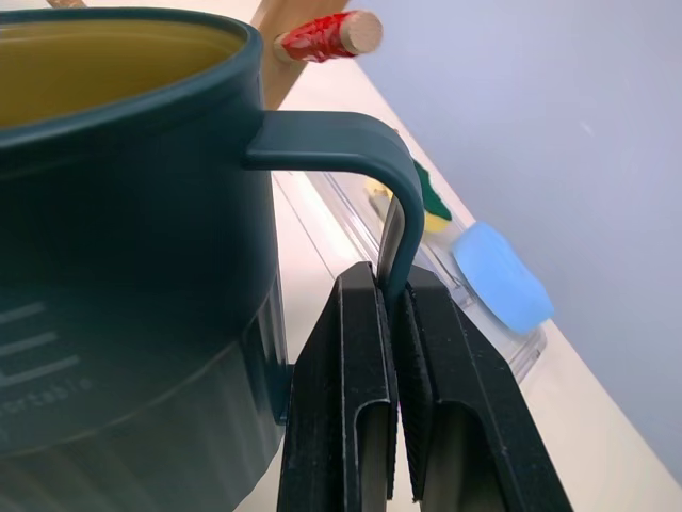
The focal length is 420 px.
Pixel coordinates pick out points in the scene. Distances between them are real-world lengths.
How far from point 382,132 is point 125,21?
0.08 meters

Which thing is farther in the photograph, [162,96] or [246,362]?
[246,362]

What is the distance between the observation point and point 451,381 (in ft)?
0.20

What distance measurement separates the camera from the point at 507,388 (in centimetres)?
6.1

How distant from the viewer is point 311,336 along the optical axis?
0.07 metres

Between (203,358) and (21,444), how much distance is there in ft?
0.11

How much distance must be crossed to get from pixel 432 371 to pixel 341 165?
0.112 feet

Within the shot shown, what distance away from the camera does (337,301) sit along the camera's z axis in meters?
0.08

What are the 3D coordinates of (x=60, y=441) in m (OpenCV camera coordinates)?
(-0.048, 0.033, 0.073)

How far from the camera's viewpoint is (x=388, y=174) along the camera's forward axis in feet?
0.21

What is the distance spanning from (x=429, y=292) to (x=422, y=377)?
0.72 inches

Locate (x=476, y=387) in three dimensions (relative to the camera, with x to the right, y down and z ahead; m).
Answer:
(0.021, 0.019, 0.061)

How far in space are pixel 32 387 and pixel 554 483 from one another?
0.254ft

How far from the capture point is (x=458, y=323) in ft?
0.23

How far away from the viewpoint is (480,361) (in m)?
0.06

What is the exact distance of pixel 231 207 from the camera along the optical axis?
0.07m

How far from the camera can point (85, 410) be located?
7.2 cm

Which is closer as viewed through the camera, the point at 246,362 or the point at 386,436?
the point at 386,436

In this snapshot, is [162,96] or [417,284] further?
[417,284]

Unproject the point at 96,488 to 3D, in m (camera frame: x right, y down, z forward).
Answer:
(-0.049, 0.047, 0.084)

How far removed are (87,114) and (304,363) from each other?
45 mm
